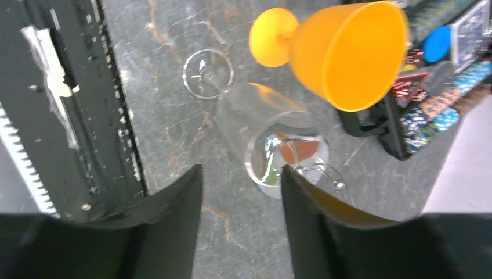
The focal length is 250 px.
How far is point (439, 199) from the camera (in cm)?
69.3
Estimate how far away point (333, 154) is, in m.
0.48
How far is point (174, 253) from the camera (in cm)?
8.3
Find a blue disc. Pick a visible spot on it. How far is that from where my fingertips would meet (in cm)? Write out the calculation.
Where the fingertips would meet: at (242, 168), depth ~ 15.0 cm
Blue disc: at (436, 46), depth ~ 36.6 cm
Ahead = object depth - fingertip depth = 36.6 - 15.0 = 21.6 cm
Right of the fingertips ~ 28.4 cm
Down from the fingertips ~ -15.4 cm
Straight-line distance = sqrt(ahead**2 + right**2 + down**2) = sqrt(21.6**2 + 28.4**2 + (-15.4)**2) = 38.9 cm
